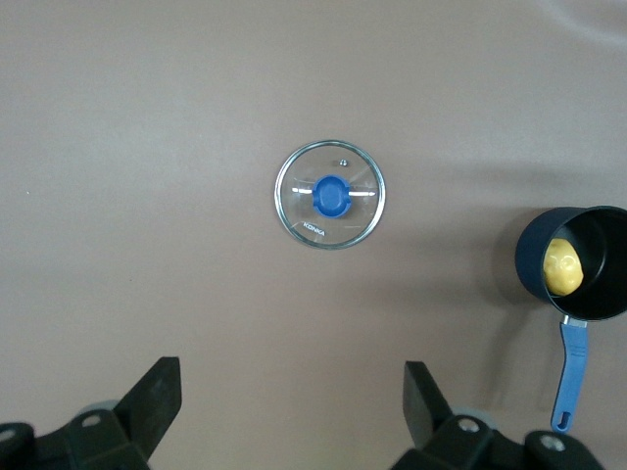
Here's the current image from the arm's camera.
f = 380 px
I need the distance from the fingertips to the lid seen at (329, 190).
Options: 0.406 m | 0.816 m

0.406 m

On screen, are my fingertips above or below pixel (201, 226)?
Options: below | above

below

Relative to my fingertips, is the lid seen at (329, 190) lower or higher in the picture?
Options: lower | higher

higher

